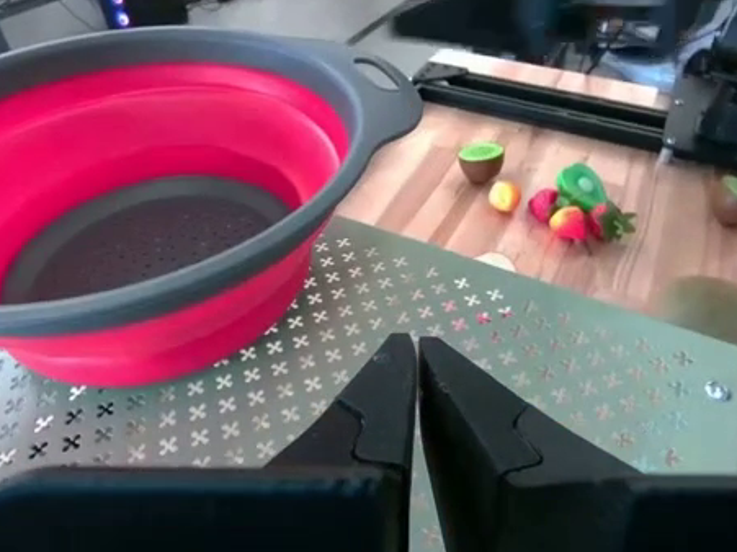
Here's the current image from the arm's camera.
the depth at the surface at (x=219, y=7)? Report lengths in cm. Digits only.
373.8

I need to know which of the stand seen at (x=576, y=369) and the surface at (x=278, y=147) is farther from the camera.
surface at (x=278, y=147)

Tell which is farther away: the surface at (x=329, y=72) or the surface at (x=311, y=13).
surface at (x=311, y=13)

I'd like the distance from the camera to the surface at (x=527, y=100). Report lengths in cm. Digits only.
70.6

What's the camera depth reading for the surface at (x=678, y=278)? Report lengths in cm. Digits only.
46.3

